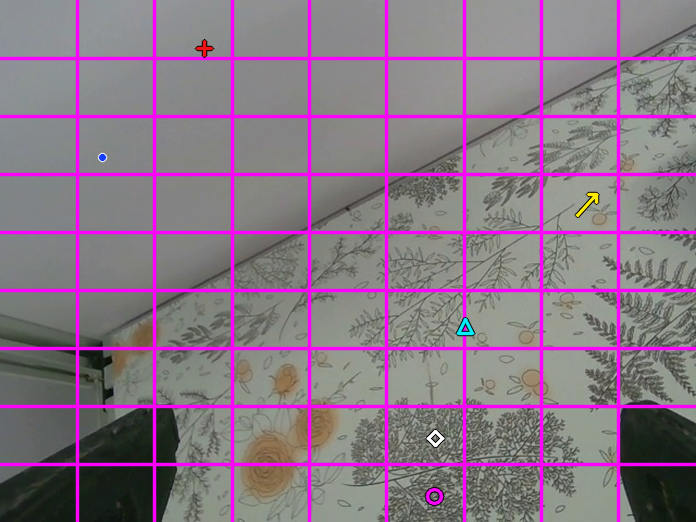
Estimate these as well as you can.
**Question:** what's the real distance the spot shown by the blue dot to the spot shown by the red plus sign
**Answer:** 94 mm

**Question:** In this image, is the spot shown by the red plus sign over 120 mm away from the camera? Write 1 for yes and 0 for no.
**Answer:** 1

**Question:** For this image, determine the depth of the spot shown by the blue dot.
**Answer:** 287 mm

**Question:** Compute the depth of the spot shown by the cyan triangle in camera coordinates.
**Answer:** 291 mm

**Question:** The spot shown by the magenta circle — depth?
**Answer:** 262 mm

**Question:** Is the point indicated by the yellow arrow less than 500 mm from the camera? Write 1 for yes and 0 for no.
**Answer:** 1

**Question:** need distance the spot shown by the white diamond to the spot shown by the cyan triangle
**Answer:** 70 mm

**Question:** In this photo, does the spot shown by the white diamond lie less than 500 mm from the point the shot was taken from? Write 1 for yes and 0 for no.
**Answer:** 1

